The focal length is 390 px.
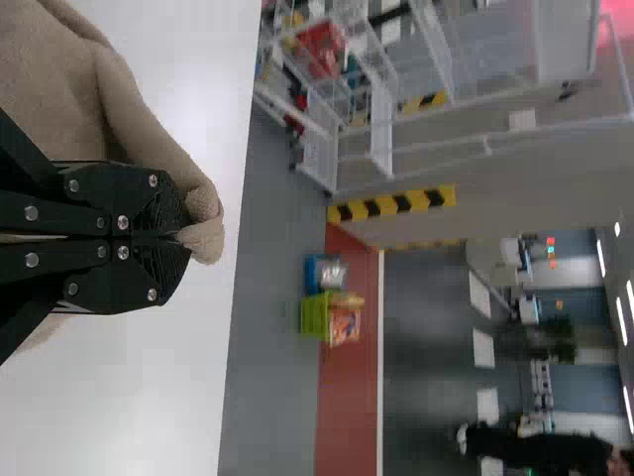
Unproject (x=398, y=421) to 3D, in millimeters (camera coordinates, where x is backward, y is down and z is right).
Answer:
(-3163, 1522, 629)

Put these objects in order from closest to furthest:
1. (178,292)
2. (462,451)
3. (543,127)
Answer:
(178,292) → (543,127) → (462,451)

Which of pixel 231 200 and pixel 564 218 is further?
pixel 564 218

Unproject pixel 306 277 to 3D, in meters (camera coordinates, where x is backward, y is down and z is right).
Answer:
(-2.222, 0.236, -0.085)

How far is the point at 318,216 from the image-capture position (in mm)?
2454

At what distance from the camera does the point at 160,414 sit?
18.02 inches

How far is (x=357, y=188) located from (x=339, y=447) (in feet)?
5.154

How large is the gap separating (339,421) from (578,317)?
9.130 m

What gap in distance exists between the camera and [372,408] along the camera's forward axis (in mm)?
2776

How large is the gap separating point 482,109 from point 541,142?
409 mm

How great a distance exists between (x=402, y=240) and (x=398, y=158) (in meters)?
0.578

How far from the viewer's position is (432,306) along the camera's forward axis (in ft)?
14.370

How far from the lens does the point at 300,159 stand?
2265 mm

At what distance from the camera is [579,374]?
29.213 ft

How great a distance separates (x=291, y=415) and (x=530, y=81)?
7.224 feet

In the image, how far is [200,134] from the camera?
573 millimetres

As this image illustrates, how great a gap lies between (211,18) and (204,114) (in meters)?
0.175

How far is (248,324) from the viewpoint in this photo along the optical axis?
1772mm

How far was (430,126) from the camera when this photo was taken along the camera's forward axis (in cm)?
234.1

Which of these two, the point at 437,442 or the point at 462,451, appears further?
the point at 462,451

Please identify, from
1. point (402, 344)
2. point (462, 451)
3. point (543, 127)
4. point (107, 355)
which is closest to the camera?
point (107, 355)

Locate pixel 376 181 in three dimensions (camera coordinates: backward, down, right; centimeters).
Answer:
(-235.6, -32.4, 33.4)

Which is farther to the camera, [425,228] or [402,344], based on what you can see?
[402,344]
